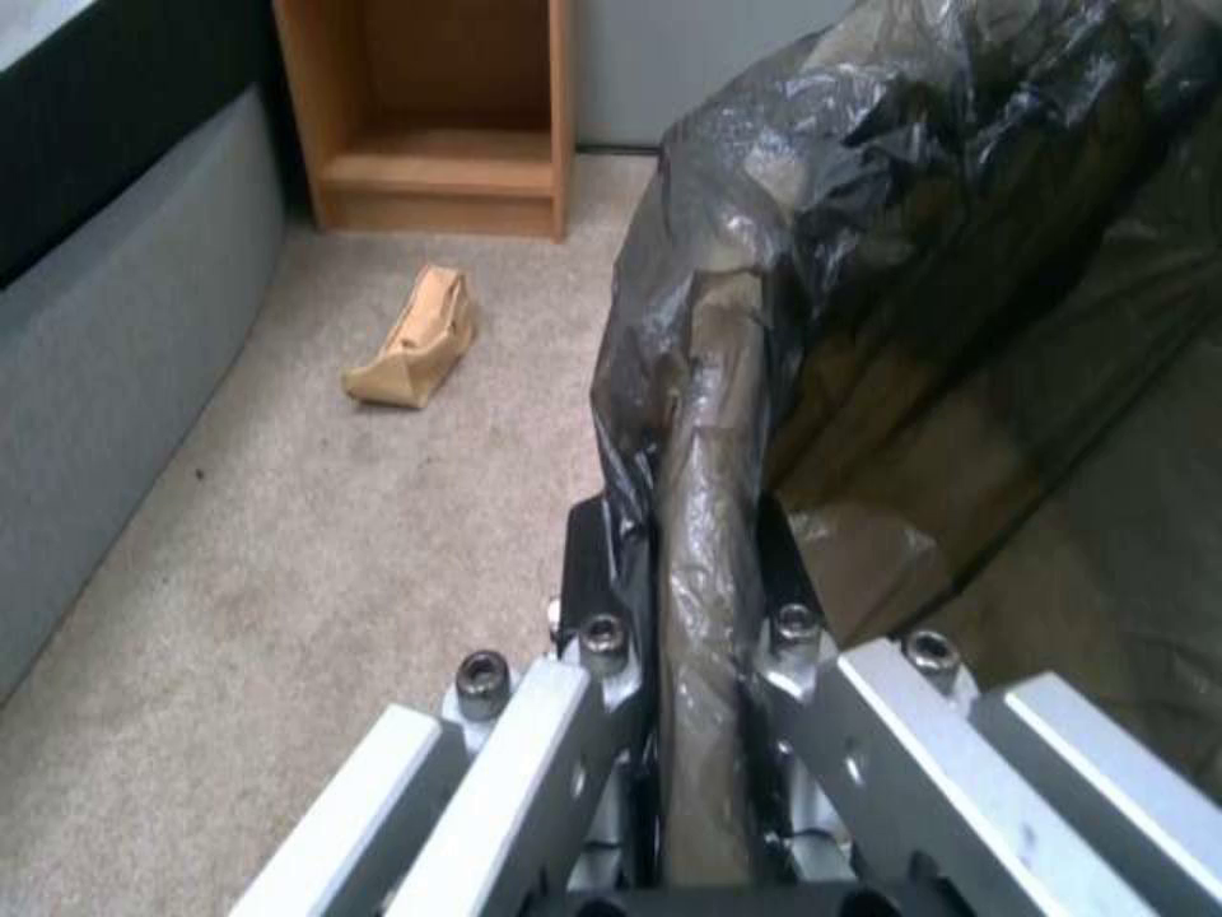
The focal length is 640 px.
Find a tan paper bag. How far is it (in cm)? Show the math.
Pixel: (430, 335)
Endpoints: (375, 402), (465, 281)
Span in the image = sqrt((465 - 375)**2 + (402 - 281)**2) = 151 px
Physical span ~ 17.0 cm
Depth = focal length * physical span / span in the image = 640 * 17.0 / 151 = 72.1 cm
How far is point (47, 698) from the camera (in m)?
0.471
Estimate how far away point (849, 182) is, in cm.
14.3
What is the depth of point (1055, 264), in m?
0.184
